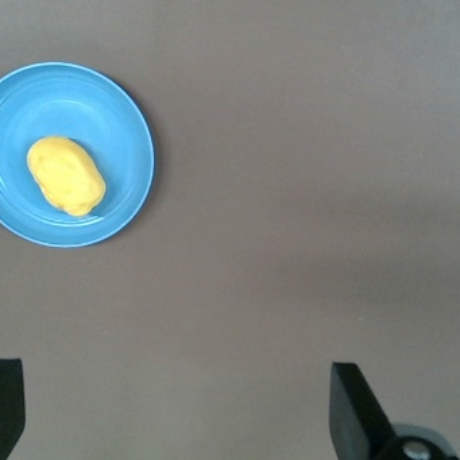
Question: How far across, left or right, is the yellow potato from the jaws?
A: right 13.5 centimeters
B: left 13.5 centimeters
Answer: B: left 13.5 centimeters

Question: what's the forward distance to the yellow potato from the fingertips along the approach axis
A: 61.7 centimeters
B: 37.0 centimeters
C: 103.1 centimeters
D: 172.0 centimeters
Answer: B: 37.0 centimeters

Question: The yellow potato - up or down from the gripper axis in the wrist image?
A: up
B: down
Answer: A: up

